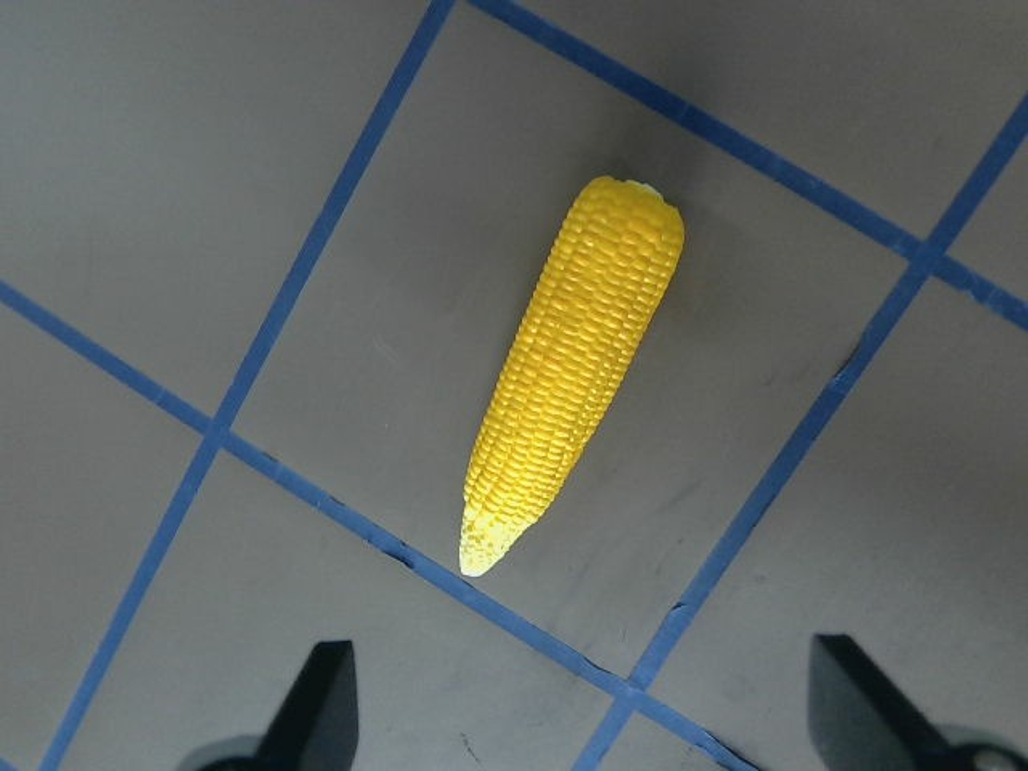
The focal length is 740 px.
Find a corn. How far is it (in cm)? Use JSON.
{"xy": [569, 368], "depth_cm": 29.7}
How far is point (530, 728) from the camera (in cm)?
36.7
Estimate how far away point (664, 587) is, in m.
0.35
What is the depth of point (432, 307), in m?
0.35
